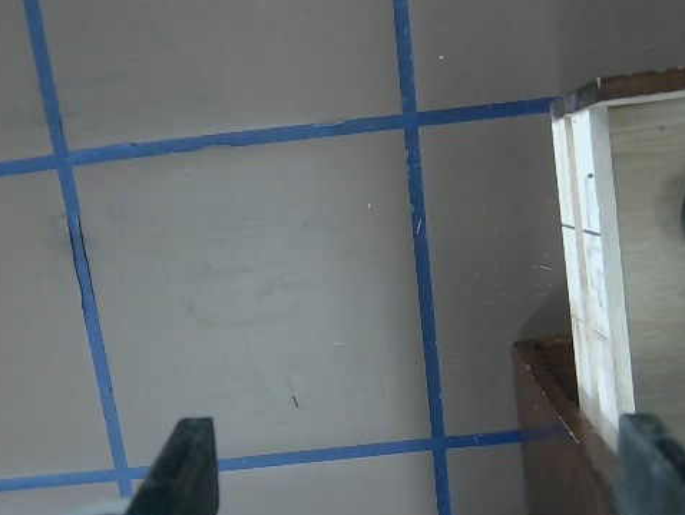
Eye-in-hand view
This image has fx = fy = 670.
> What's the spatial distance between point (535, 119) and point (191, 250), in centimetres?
25.1 cm
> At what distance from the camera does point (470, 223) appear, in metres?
0.459 m
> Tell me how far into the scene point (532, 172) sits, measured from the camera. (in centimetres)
45.1 cm
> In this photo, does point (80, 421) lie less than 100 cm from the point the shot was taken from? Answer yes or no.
Yes
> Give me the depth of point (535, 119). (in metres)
0.444 m
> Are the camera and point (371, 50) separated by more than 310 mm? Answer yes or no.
Yes
